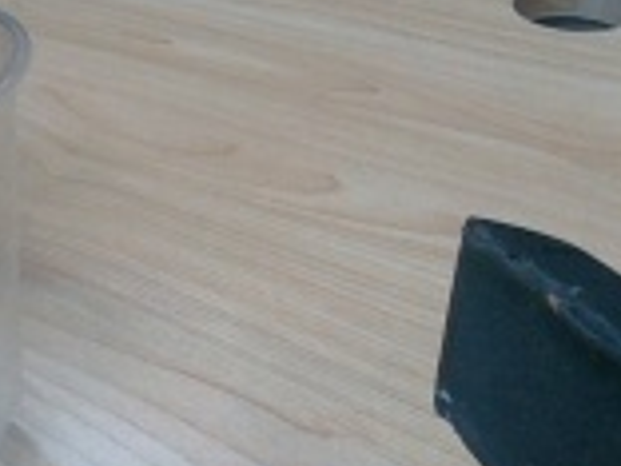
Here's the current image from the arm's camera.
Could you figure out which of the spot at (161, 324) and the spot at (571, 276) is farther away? The spot at (161, 324).
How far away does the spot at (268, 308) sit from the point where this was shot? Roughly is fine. 26 centimetres.
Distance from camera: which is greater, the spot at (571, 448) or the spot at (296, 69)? The spot at (296, 69).
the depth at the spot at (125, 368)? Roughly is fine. 24 centimetres.
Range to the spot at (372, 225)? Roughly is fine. 29 centimetres.
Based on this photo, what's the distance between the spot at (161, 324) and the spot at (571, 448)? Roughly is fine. 18 centimetres.
